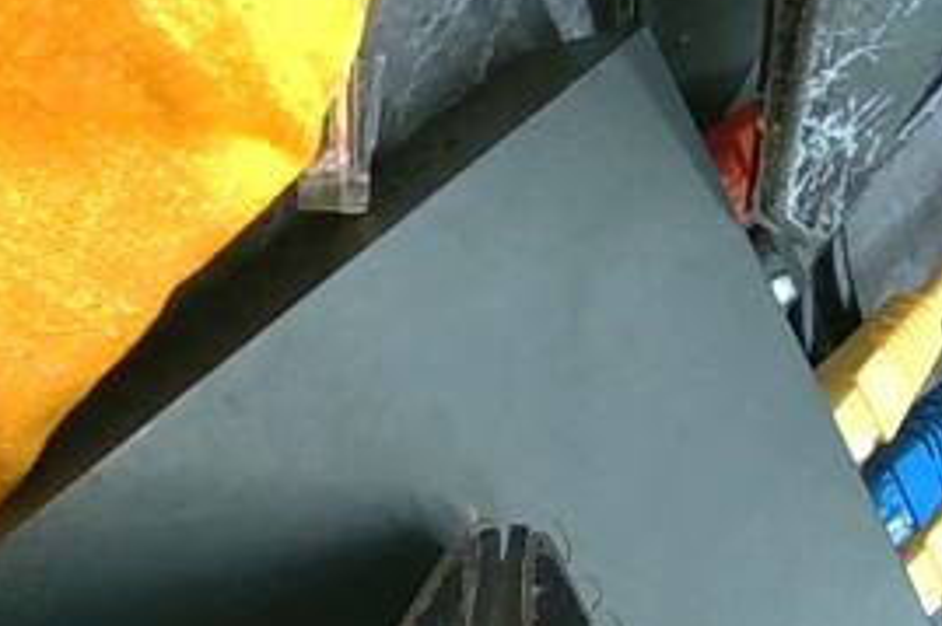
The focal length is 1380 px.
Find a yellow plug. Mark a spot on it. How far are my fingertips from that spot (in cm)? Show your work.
Where the fingertips would meet: pixel (498, 568), depth ≈ 14.9 cm
Yellow plug: pixel (880, 372), depth ≈ 20.5 cm
Forward = object depth − fingertip depth = 20.5 − 14.9 = 5.6 cm
Right of the fingertips ≈ 5.7 cm
Down from the fingertips ≈ -2.2 cm
Total distance = √(forward² + right² + down²) = √(5.6² + 5.7² + (-2.2)²) = 8.3 cm
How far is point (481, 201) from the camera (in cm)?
15.1
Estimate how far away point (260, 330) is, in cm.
13.8
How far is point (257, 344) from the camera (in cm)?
13.7
